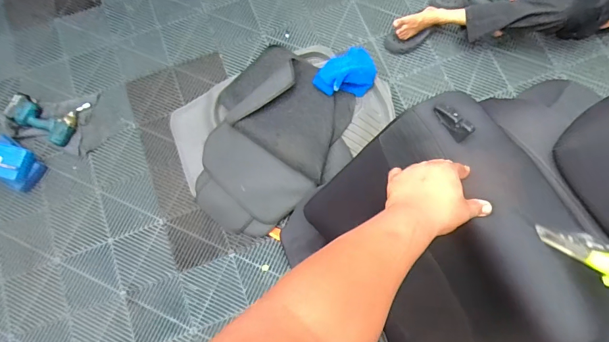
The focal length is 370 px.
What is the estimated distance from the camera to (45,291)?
126.0 cm

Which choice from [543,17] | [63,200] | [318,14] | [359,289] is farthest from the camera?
[318,14]

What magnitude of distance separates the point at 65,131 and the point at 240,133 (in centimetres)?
67.8

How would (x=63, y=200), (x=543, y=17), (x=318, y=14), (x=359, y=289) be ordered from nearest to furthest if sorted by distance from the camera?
(x=359, y=289), (x=543, y=17), (x=63, y=200), (x=318, y=14)

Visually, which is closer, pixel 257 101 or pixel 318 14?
pixel 257 101

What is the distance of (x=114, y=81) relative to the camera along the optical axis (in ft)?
4.992

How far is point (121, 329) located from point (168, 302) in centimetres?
16.9

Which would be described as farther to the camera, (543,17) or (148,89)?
(148,89)

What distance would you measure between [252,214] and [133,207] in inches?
17.59

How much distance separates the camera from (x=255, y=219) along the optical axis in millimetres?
1331

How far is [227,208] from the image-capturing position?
1.342 meters

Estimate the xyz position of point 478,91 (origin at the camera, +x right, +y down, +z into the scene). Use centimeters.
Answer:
(66.4, -30.5, 142.9)

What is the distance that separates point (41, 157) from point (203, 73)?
69.0 centimetres

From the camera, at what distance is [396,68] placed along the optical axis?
1.470 m

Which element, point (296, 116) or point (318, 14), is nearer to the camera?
point (296, 116)

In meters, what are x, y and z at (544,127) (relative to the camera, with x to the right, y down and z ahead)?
(0.402, -0.073, 0.628)

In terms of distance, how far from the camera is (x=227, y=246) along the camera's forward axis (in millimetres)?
1326

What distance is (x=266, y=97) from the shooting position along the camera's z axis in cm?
135.5

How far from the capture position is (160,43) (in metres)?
1.557

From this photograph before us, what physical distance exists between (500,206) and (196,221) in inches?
42.00

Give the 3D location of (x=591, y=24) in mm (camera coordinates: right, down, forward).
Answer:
(982, -503, 1281)

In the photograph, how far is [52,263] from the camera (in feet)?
4.310

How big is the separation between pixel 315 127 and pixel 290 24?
0.516 metres
